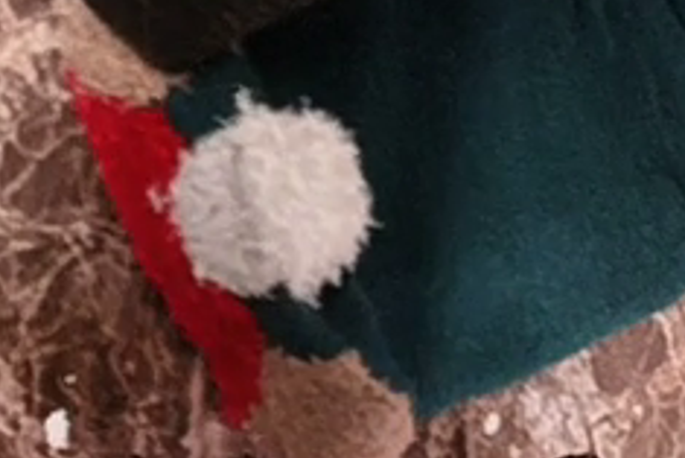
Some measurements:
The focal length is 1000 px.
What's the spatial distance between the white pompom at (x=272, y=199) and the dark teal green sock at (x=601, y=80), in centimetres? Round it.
6 centimetres
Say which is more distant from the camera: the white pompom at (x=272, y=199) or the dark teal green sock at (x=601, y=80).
The more distant is the dark teal green sock.
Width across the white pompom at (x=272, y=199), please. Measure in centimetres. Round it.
Looks like 2 centimetres.
